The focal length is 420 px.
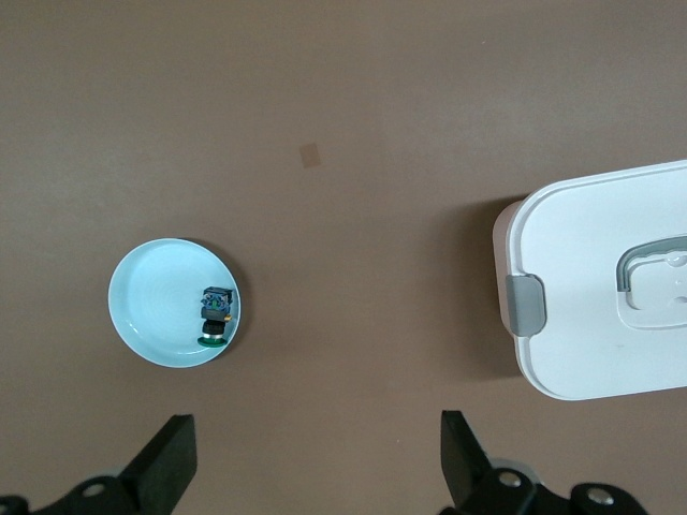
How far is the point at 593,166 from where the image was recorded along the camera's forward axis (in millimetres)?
548

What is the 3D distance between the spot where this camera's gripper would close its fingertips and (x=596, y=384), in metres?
0.392

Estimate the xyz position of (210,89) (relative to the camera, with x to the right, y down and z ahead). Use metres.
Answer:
(-0.178, -0.226, 0.542)

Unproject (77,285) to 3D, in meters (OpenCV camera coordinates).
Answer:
(-0.384, 0.034, 0.589)

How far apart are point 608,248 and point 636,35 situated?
12.30 inches

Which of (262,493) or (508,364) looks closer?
(508,364)

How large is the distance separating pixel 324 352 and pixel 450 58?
430mm

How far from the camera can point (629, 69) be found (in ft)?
1.734

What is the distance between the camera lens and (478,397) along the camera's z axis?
604 mm

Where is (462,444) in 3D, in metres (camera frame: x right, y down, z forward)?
(0.034, 0.054, 0.122)

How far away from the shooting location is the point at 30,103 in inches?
21.61

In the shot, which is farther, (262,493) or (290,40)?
(262,493)

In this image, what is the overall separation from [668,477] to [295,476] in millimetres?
558

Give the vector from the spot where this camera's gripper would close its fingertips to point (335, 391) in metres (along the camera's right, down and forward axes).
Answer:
(-0.006, 0.126, 0.442)

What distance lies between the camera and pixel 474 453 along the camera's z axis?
117mm

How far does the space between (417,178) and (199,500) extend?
586 mm

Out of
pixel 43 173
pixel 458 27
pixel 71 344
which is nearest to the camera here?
pixel 458 27

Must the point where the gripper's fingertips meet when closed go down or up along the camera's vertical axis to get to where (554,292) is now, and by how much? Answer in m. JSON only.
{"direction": "up", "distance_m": 0.031}

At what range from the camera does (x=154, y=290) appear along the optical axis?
586mm

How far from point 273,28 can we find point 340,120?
0.144m

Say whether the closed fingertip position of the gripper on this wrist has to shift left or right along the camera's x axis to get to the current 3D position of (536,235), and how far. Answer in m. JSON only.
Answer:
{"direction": "right", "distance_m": 0.199}

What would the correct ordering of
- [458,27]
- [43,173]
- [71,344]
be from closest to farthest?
[458,27]
[43,173]
[71,344]

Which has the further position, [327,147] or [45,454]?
[45,454]

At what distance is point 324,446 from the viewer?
62.1 centimetres

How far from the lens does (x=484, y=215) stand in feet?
1.843

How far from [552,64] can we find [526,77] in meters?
0.036

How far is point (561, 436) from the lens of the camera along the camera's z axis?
2.004ft
